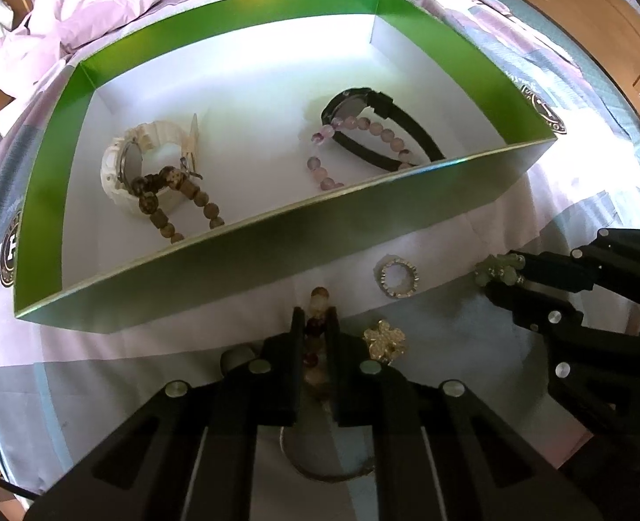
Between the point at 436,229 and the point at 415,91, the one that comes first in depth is the point at 436,229.
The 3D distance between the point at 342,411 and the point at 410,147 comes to 16.7 cm.
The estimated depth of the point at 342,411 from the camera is 6.6 cm.
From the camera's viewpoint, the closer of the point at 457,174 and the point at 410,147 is the point at 457,174.
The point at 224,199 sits 15.1 cm from the camera.
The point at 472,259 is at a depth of 14.8 cm.
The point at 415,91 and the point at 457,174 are 15.1 cm apart.
